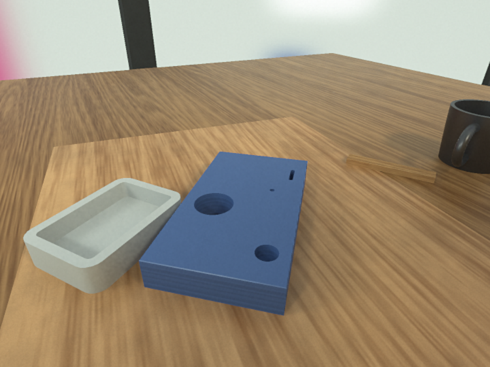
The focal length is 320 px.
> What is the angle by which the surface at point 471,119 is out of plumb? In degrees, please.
2°
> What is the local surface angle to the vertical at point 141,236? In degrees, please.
0°
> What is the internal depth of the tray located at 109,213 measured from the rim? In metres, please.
0.016 m
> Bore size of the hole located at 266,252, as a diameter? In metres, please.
0.017 m
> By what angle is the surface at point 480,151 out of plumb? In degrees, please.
5°
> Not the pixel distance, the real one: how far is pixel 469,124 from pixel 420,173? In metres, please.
0.075 m
